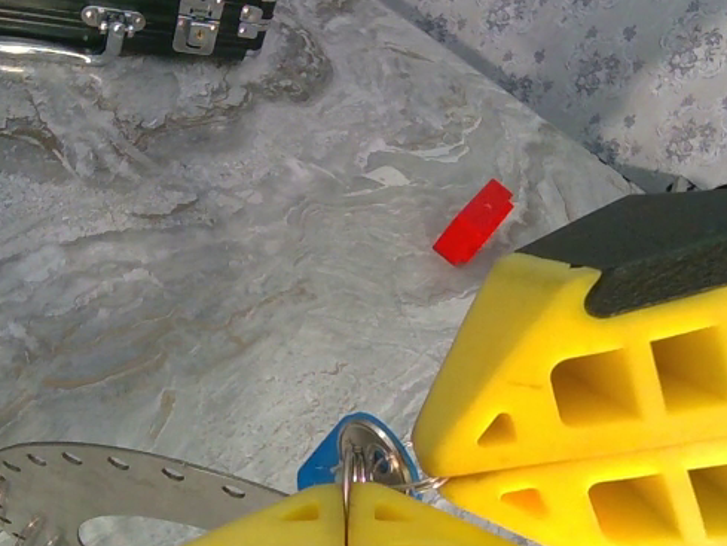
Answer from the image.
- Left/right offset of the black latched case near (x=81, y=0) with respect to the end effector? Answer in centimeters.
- 14.9 cm to the left
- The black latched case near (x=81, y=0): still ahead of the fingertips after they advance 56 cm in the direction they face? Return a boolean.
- false
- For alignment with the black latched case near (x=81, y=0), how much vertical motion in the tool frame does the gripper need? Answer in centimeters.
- 8.3 cm up
